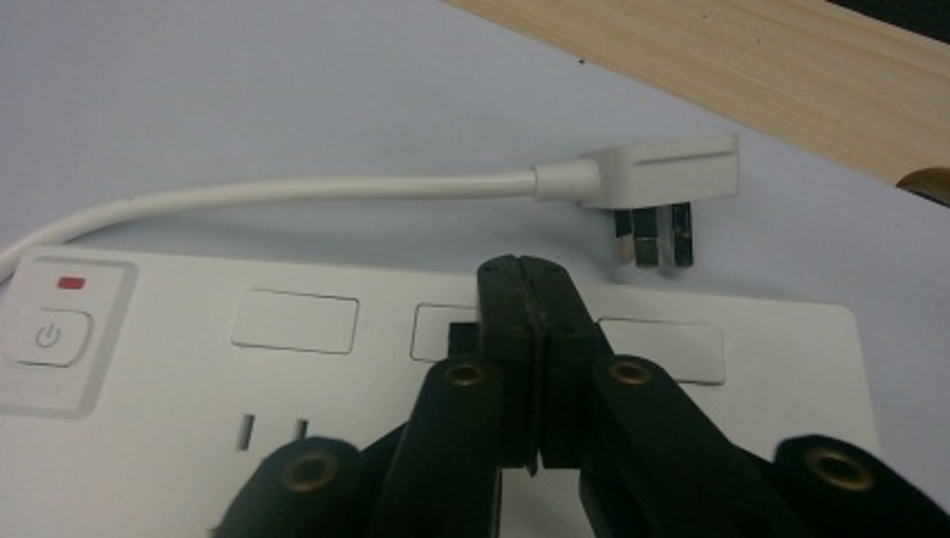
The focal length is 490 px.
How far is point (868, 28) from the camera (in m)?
0.209
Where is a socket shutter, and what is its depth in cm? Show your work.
Position in the image: (294, 323)
Edges: (235, 316), (356, 327)
Apparent size = √((356 − 235)² + (327 − 316)²) = 121 px
Real size ≈ 3.0 cm
Distance from the camera = focal length × real size / apparent size = 490 × 3.0 / 121 = 12.1 cm
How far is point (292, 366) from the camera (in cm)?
11.6
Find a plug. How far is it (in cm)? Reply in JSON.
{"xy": [648, 187], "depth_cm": 12.1}
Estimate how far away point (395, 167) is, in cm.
16.5
